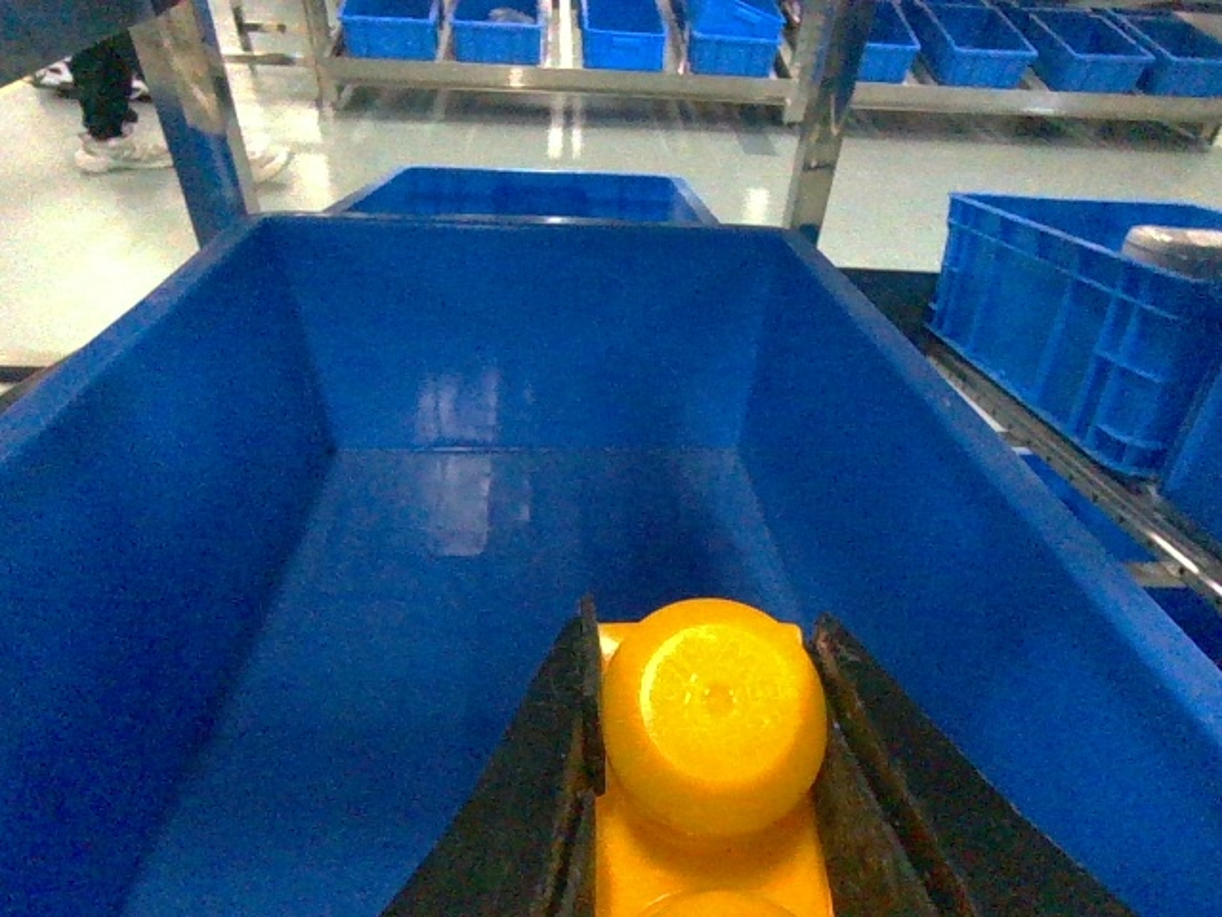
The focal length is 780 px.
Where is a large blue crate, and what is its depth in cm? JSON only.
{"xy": [1104, 339], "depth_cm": 63.7}
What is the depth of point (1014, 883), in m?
0.06
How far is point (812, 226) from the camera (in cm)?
89.1
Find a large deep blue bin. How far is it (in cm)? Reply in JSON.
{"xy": [316, 501], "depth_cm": 52.3}
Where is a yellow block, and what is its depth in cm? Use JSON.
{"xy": [715, 715], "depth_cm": 8.1}
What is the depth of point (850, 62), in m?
0.79
